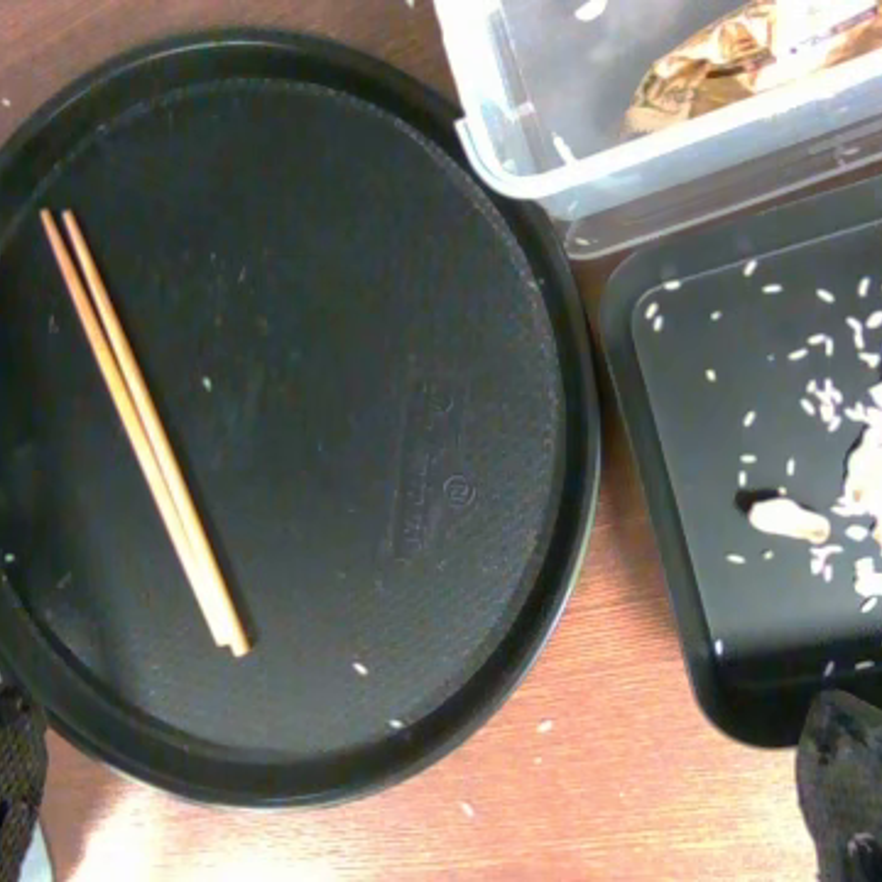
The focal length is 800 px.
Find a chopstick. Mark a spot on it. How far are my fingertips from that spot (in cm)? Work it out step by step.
Where the fingertips would meet: pixel (415, 731), depth ≈ 9.5 cm
Chopstick: pixel (111, 346), depth ≈ 40.2 cm
Forward = object depth − fingertip depth = 40.2 − 9.5 = 30.7 cm
Right of the fingertips ≈ -15.5 cm
Down from the fingertips ≈ -8.2 cm
Distance = √(forward² + right² + down²) = √(30.7² + (-15.5)² + (-8.2)²) = 35.4 cm
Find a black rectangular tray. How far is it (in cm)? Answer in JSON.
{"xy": [775, 625], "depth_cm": 31.7}
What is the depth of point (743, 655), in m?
0.321
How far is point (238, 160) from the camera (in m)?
0.376
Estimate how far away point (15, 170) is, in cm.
40.1
